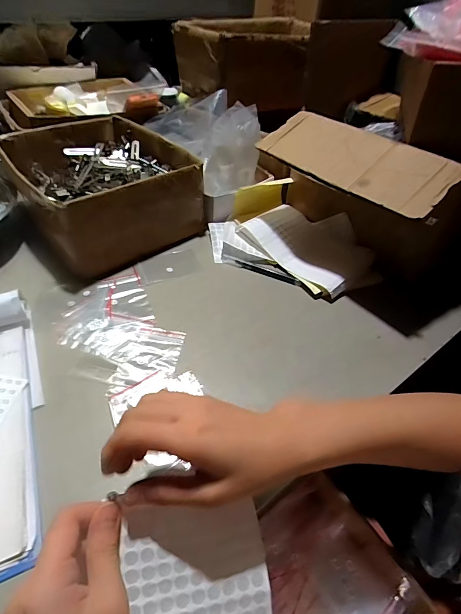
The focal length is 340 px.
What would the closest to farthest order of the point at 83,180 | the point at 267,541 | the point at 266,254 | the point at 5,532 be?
the point at 5,532, the point at 267,541, the point at 266,254, the point at 83,180

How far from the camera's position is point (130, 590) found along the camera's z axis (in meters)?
0.253

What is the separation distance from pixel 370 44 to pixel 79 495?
69.7 cm

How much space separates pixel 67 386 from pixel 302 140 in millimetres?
480

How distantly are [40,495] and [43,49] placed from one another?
3.149ft

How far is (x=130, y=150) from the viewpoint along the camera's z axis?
68.5 cm

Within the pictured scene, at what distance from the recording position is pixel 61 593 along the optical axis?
0.697 feet

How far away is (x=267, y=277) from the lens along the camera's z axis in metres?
0.552

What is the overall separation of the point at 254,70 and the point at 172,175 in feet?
1.058

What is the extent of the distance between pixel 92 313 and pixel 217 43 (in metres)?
0.549

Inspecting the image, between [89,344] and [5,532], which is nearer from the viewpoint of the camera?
[5,532]

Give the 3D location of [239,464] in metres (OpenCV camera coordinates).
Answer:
(0.007, 0.113, 0.245)

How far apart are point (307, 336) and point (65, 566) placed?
0.361 meters

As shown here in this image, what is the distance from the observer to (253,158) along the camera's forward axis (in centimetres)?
61.3

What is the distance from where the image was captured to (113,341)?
44.4cm

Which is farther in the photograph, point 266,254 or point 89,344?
point 266,254

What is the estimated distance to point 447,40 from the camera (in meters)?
0.400

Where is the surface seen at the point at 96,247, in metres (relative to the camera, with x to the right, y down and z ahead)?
(-0.197, -0.088, 0.502)

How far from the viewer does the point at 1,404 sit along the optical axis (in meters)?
0.367

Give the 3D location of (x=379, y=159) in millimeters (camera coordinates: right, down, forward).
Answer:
(202, -200, 461)

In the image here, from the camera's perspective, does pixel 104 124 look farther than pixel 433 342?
Yes

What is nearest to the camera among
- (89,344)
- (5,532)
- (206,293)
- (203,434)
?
(203,434)

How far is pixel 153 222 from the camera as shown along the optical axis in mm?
555
